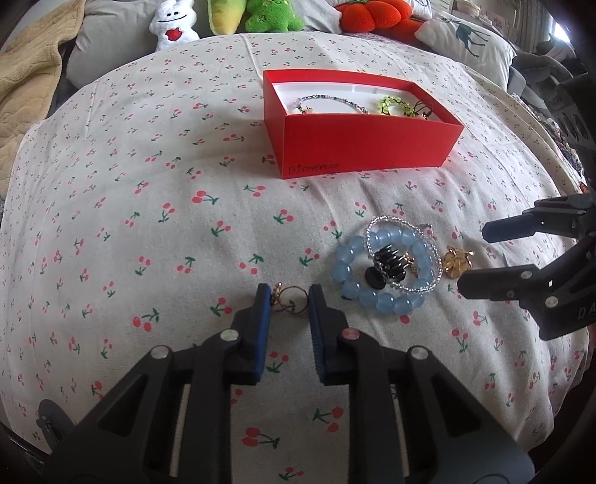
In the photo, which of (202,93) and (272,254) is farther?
(202,93)

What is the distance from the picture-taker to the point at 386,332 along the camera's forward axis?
0.112m

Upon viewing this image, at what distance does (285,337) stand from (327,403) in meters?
0.042

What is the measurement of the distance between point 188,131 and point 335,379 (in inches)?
9.22

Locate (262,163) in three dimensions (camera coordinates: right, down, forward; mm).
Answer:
(-20, -57, 177)

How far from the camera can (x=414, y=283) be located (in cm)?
13.1

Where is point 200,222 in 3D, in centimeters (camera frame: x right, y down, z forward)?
(-5.6, -0.8, 14.1)

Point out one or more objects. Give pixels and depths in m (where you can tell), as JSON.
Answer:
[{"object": "clear bead bracelet", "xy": [404, 225]}, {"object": "gold brooch", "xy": [456, 260], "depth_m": 0.134}, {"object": "thin beaded chain", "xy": [327, 99]}, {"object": "red box", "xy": [367, 148], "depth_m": 0.162}, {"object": "green bead bracelet", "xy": [392, 102]}, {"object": "blue bead bracelet", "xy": [376, 298]}]

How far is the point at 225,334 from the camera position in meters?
0.076

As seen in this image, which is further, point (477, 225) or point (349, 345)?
point (477, 225)

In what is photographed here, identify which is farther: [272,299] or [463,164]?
[463,164]

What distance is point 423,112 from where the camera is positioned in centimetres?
18.3

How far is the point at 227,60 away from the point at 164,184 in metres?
0.273

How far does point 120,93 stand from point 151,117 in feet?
0.483

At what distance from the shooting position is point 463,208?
16.4 centimetres

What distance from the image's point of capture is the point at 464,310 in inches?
4.56

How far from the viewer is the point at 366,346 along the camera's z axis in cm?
7.0

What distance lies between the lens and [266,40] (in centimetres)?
30.9
